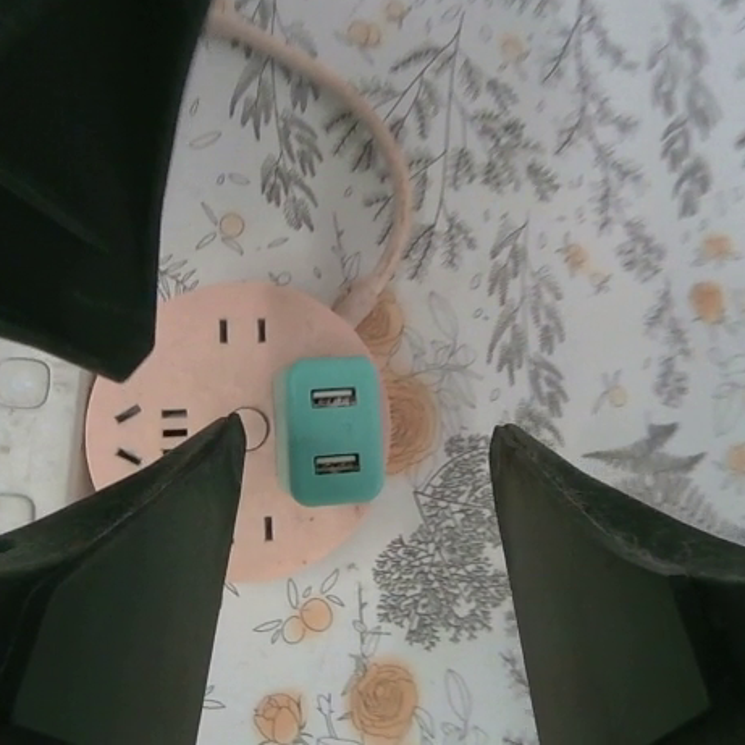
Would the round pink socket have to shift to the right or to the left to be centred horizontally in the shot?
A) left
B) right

B)

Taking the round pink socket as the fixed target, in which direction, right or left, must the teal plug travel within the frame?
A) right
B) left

B)

